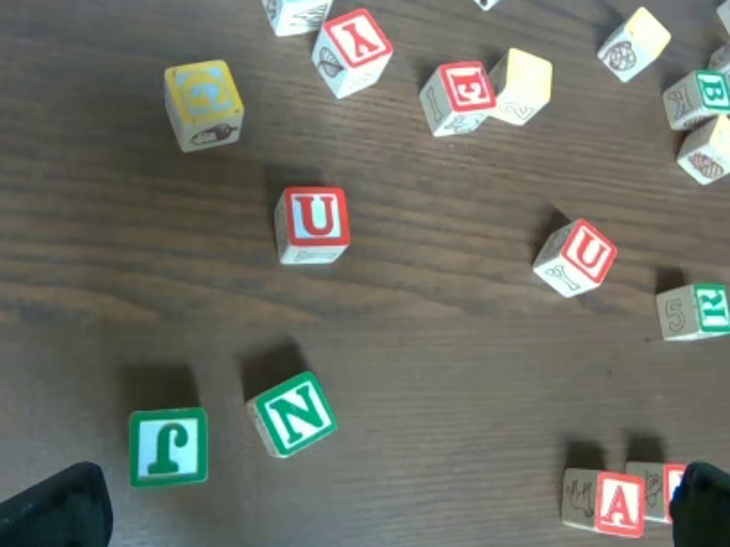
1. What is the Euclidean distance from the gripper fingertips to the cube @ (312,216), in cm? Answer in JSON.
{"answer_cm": 20.1}
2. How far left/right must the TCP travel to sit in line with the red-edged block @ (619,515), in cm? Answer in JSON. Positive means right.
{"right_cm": 12.1}
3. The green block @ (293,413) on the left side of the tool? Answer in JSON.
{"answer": true}
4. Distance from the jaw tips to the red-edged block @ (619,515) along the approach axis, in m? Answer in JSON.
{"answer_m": 0.148}
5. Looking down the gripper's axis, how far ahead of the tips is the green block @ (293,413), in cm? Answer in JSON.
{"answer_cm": 13.6}
